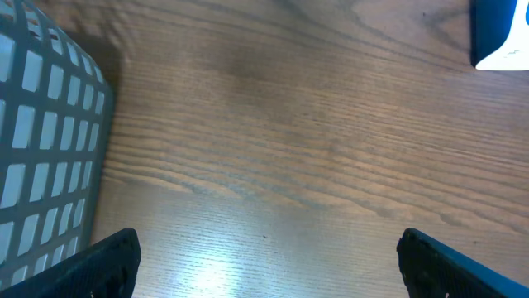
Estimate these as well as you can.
To aim the arm at the grey lattice basket at 55,94, jog it 0.149 metres to the left and 0.024 metres up.
For the fingertips to be even with the grey lattice basket at 55,94, the arm must advance 0.115 metres.
